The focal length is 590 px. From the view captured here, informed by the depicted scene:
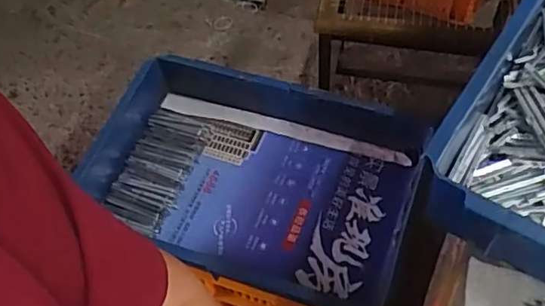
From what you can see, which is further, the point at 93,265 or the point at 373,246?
the point at 373,246

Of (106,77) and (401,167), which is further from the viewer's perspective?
(106,77)

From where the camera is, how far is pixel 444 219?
0.442 meters

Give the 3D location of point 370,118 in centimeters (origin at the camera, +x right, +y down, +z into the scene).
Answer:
(13.0, -4.6, 78.1)

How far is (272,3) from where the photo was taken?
1.328 metres

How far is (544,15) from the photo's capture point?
0.506 meters

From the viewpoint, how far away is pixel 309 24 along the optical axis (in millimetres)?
1224

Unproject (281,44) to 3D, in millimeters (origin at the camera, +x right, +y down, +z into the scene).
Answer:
(18, -229, 1244)

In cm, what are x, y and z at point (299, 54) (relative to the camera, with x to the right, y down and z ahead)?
(5.5, -20.3, 121.4)

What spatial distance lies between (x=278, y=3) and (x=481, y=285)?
98.4cm

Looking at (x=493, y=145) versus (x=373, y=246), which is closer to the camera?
(x=493, y=145)

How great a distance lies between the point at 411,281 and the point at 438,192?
0.870 ft

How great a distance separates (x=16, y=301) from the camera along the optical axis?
23.2 centimetres

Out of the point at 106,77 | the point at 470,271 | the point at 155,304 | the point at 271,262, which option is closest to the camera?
the point at 155,304

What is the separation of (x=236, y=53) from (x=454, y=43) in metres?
0.522

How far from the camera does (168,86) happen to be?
0.840 meters

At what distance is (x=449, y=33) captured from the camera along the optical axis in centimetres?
86.0

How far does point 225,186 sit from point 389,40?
34.0 centimetres

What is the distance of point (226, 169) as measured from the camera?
810 millimetres

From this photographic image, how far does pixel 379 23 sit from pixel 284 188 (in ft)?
0.953

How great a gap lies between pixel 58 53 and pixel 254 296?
780 millimetres

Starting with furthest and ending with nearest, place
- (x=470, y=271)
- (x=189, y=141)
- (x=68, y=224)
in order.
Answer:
1. (x=189, y=141)
2. (x=470, y=271)
3. (x=68, y=224)

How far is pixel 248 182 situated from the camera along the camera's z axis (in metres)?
0.796
